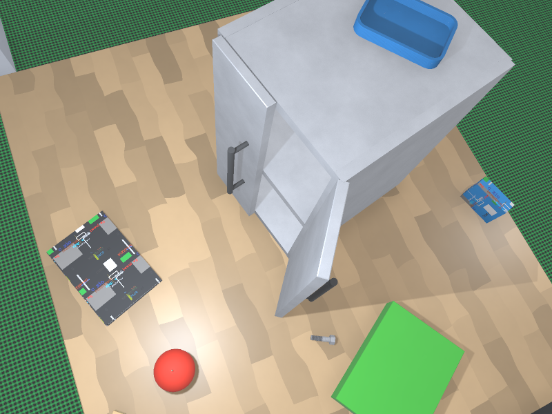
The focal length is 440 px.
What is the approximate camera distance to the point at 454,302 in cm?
91.4

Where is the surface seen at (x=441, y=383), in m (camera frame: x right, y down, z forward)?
(0.306, 0.326, 0.816)

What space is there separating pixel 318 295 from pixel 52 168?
61.7 centimetres

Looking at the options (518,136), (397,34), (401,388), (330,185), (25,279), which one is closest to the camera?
(330,185)

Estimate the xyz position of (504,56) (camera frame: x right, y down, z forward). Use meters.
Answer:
(0.310, -0.204, 0.597)

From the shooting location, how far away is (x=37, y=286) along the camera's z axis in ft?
5.17

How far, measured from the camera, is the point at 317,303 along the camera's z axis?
882 mm

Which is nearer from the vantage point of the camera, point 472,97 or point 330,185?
point 330,185

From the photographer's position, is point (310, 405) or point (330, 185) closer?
point (330, 185)

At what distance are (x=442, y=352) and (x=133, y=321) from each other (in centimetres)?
58.8

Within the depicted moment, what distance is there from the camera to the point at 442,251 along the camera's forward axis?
94.8 cm

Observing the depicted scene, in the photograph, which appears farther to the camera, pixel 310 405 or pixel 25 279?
pixel 25 279

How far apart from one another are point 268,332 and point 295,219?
0.23 metres

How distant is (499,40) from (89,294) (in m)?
2.24

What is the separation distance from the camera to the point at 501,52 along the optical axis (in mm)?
598

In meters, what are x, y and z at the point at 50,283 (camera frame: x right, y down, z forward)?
(-0.428, 0.146, 0.839)

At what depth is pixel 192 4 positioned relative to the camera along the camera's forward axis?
2.06m

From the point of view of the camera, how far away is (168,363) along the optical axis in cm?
75.5

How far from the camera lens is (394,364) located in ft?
2.69

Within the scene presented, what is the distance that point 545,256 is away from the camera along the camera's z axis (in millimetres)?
1833

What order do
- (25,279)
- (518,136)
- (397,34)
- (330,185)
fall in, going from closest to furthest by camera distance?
(330,185) < (397,34) < (25,279) < (518,136)

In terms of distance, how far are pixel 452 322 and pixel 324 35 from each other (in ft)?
2.08

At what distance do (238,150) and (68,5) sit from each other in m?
1.79
